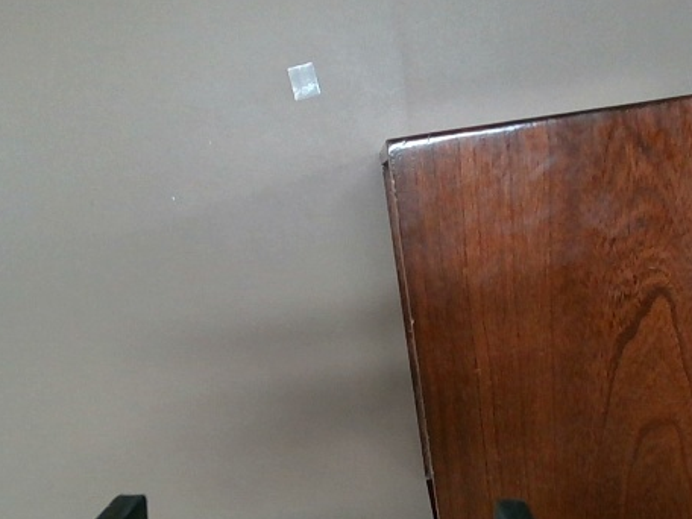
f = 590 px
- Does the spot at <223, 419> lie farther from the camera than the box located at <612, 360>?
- yes
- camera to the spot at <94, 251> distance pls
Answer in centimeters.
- 57.8 cm
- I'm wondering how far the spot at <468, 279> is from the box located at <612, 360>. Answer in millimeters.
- 108 mm
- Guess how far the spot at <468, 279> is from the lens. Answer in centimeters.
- 36.3 cm
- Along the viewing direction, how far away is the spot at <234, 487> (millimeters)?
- 608 mm
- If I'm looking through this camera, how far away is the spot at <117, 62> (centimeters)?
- 55.4 cm
